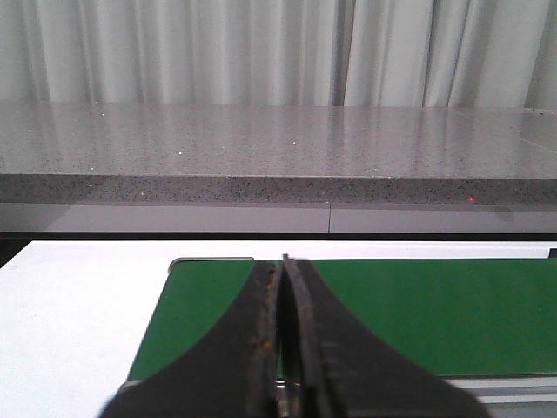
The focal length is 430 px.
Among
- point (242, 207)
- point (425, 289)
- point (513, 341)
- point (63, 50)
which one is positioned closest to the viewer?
point (513, 341)

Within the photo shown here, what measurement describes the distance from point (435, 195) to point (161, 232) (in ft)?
1.26

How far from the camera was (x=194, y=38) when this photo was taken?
3.558 feet

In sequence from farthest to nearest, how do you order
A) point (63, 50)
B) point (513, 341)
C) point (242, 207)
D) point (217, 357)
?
point (63, 50) → point (242, 207) → point (513, 341) → point (217, 357)

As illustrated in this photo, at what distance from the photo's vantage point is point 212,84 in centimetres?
113.6

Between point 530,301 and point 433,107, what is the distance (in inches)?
34.75

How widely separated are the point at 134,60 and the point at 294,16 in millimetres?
421

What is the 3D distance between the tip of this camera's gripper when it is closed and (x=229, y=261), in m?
0.30

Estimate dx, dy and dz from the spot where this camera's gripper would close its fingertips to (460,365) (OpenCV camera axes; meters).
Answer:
(0.120, 0.081, 0.168)

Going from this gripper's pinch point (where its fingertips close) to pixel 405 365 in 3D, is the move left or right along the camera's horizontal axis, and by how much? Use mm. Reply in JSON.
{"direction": "right", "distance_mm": 19}

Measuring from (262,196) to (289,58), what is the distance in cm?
63.1

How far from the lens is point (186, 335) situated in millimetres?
310

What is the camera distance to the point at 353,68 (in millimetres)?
1122

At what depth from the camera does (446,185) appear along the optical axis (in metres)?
0.58

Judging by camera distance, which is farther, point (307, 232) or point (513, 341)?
point (307, 232)

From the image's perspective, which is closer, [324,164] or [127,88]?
[324,164]

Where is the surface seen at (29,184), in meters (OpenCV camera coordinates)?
(-0.334, -0.010, 0.579)

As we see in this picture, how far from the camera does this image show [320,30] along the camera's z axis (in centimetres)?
108.5

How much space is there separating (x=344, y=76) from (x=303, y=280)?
110.7cm

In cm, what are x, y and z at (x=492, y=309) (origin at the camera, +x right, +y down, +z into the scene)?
(16.9, 9.4, 34.4)

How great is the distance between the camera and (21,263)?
543mm

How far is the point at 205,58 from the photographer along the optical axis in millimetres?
1106

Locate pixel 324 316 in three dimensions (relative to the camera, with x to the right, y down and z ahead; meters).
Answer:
(0.009, 0.024, 0.081)

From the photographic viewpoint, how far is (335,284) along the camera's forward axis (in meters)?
0.38

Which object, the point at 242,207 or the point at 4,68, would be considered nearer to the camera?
the point at 242,207

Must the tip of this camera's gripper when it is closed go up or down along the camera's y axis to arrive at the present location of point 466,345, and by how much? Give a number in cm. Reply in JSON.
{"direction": "down", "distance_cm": 7.5}

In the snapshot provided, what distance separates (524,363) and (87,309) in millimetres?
399
